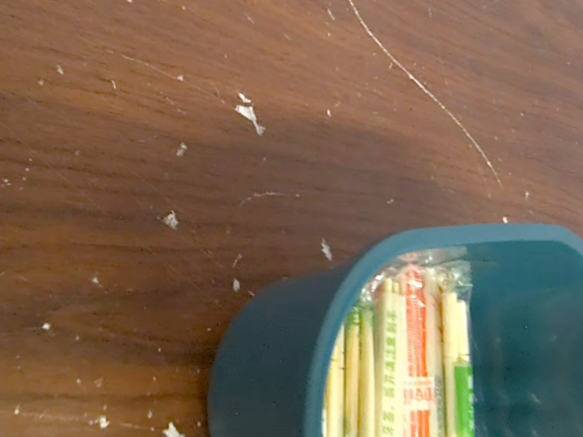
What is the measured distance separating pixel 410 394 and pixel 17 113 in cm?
17.3

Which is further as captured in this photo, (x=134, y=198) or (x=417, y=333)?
(x=417, y=333)

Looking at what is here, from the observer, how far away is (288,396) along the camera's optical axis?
0.137 meters

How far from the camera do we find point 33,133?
15.7cm

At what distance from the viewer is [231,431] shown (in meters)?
0.164

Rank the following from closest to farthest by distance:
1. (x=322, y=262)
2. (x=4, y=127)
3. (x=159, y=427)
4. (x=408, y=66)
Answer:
(x=4, y=127)
(x=159, y=427)
(x=322, y=262)
(x=408, y=66)

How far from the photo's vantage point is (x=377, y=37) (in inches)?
10.71

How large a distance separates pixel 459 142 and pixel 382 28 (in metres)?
0.070

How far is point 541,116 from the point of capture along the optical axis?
1.202 feet

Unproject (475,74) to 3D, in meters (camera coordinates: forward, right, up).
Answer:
(0.323, 0.096, 0.073)

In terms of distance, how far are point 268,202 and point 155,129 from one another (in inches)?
2.10

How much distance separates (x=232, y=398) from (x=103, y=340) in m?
0.043

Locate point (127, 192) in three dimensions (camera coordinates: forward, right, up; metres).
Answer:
(0.176, -0.055, 0.008)

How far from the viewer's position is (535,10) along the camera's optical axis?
0.378 metres

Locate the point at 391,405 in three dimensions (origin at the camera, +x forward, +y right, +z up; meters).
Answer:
(0.214, 0.034, -0.064)

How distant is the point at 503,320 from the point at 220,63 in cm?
16.4

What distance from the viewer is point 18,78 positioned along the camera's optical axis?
0.156 meters

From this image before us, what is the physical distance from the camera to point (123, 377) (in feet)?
0.551

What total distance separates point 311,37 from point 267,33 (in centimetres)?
2.4

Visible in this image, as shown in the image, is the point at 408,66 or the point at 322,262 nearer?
the point at 322,262

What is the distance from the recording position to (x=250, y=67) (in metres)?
0.217

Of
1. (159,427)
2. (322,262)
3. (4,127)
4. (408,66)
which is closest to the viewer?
(4,127)

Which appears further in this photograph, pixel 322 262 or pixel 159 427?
pixel 322 262
